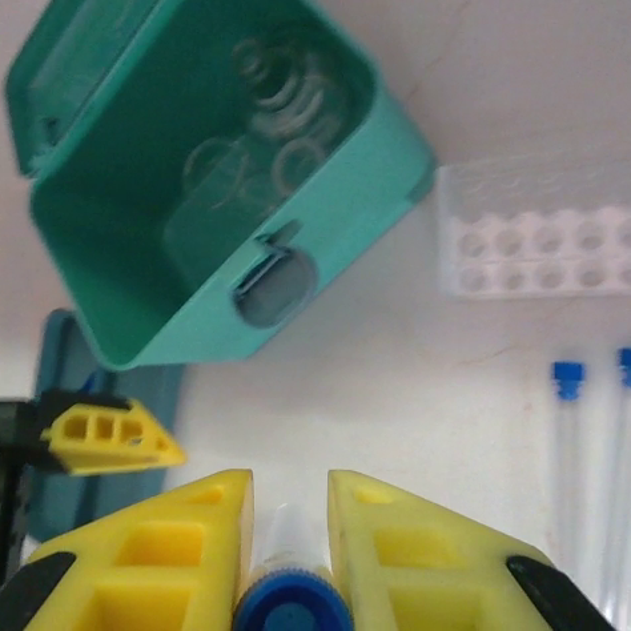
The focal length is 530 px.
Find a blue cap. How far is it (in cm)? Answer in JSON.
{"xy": [288, 601], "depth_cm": 6.2}
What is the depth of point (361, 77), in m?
0.327
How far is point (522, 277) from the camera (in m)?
0.305
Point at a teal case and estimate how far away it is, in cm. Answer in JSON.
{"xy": [121, 79], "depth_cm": 31.7}
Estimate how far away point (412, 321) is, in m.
0.338
